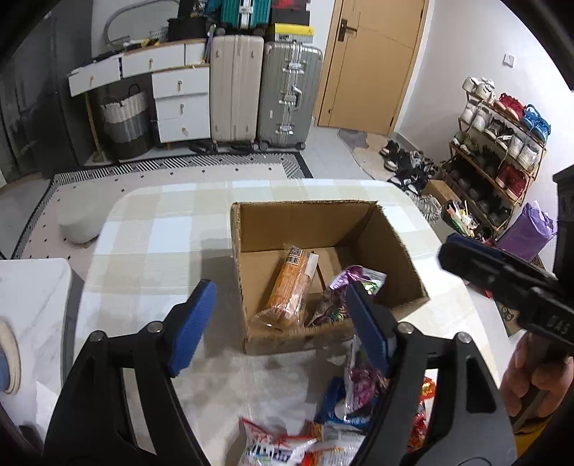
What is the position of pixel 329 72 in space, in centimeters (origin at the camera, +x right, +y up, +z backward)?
(47.3, 148.0, -171.6)

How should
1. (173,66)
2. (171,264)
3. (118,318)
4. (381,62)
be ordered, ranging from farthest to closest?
1. (381,62)
2. (173,66)
3. (171,264)
4. (118,318)

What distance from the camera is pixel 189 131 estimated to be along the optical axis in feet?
4.575

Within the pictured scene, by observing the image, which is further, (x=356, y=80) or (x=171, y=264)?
(x=356, y=80)

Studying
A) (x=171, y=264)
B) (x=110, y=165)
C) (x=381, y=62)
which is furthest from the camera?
(x=381, y=62)

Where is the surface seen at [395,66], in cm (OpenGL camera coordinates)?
(125.7, 175.6, -169.9)

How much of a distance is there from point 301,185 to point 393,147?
177.8 centimetres

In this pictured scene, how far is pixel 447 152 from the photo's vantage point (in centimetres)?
164.2

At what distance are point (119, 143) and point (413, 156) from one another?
2.518 metres

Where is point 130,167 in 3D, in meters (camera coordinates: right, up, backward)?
(-1.073, 0.424, -1.277)

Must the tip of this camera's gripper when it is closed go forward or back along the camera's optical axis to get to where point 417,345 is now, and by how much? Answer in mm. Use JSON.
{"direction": "back", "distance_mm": 68}

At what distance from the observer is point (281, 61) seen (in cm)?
109.5

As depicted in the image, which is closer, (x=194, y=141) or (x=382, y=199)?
(x=382, y=199)

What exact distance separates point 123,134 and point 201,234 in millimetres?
1505

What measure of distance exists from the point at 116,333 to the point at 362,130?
2.686m

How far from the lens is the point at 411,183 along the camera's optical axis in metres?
1.456

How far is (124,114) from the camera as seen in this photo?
112.3 cm

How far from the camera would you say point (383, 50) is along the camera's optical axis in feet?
5.087

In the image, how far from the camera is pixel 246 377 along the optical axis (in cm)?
22.6

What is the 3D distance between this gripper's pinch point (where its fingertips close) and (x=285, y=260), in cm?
19.2

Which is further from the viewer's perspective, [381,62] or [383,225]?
[381,62]

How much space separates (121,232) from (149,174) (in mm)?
1102

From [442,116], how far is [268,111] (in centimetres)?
179.7

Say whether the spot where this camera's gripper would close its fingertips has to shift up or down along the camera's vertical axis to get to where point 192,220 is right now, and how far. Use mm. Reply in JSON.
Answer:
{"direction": "up", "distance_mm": 46}

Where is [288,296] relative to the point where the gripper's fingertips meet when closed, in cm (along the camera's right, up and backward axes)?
(1.0, -5.3, -14.0)

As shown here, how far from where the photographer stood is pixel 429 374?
0.754 ft

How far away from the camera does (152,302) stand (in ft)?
0.896
